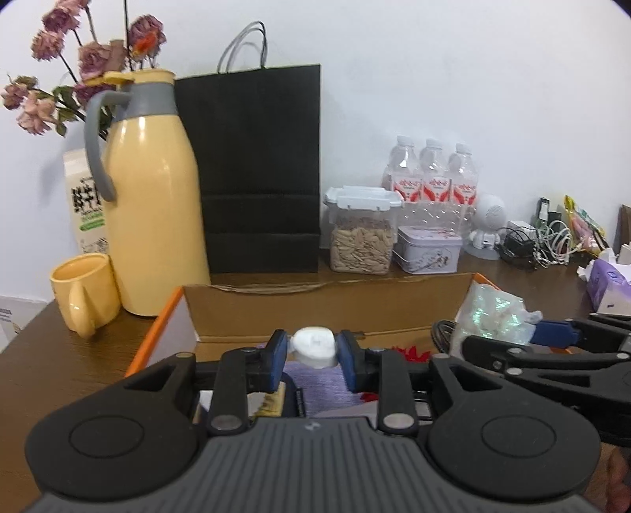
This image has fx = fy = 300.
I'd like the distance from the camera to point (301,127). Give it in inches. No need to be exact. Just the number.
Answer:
16
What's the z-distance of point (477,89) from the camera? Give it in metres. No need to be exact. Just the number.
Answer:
0.47
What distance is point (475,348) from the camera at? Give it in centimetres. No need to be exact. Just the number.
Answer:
16
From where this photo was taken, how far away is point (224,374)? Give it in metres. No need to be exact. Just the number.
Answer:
0.08
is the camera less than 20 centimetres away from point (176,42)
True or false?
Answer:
false
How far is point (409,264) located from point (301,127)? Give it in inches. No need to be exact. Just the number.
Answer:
11
